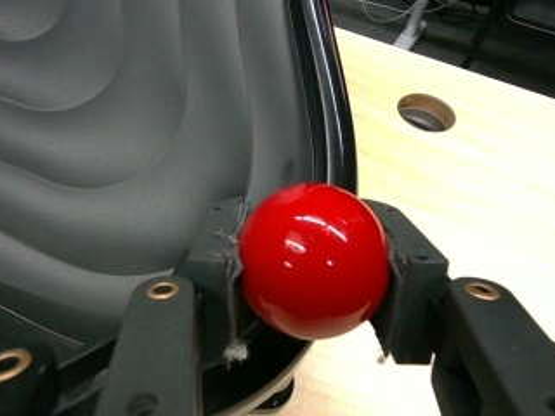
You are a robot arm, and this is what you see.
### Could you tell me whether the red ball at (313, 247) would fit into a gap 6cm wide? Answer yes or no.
Yes

